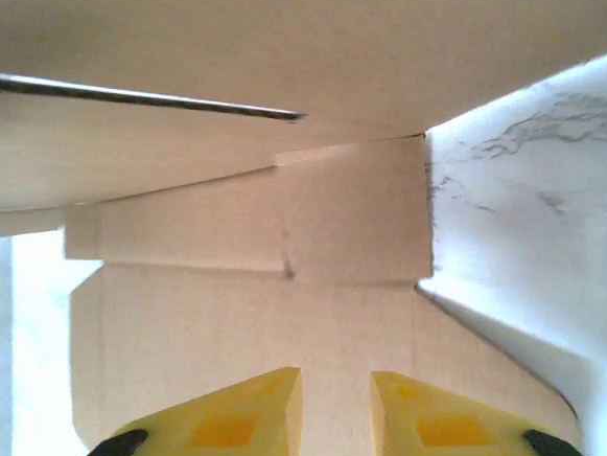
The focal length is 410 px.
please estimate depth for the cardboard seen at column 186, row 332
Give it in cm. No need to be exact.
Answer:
23 centimeters
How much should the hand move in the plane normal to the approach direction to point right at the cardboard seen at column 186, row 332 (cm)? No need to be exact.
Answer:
left 8 centimeters / down 8 centimeters
